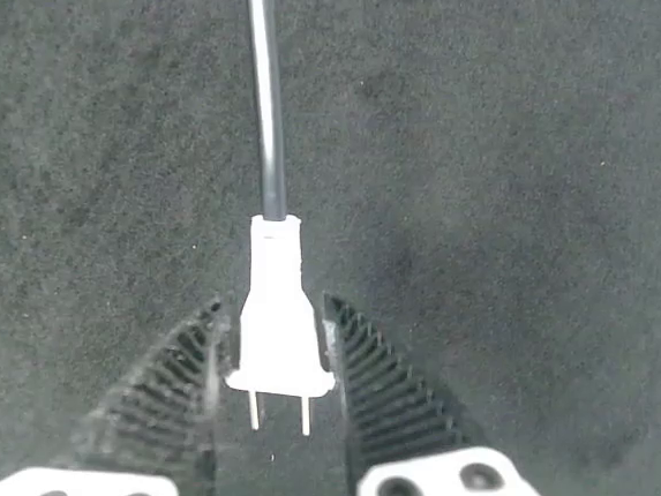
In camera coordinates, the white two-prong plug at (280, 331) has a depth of 4.8 in.
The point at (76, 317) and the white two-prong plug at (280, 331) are 4.0 in apart.
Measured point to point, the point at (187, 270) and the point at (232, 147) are 1.9 in apart.
